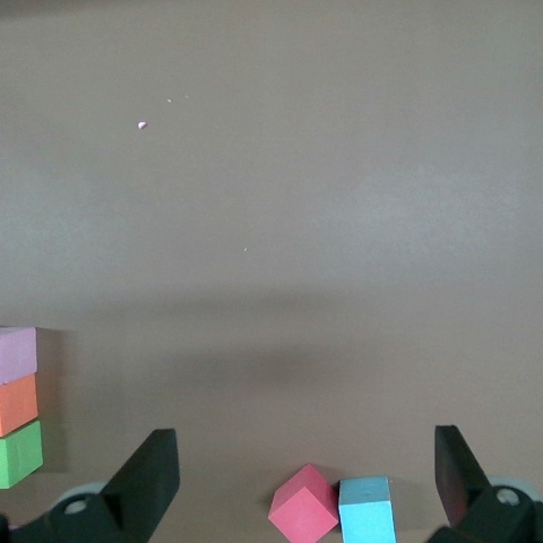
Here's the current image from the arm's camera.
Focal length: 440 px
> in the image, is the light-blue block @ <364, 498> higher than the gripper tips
no
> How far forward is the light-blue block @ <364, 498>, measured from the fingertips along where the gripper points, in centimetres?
32.9
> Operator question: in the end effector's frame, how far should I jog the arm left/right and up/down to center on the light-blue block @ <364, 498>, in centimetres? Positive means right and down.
[4.8, 24.9]
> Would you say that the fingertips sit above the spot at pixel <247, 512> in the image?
yes
